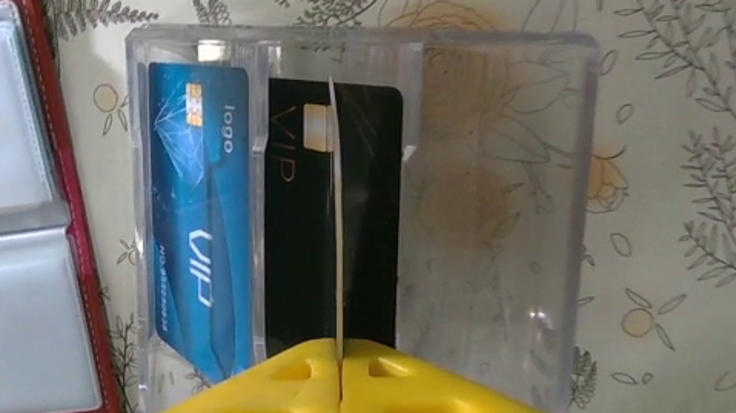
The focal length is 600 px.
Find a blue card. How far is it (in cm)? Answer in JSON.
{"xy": [198, 217], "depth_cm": 15.9}
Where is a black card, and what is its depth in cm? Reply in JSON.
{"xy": [366, 217], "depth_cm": 12.1}
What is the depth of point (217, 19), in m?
0.181
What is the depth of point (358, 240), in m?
0.121
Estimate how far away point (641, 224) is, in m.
0.178
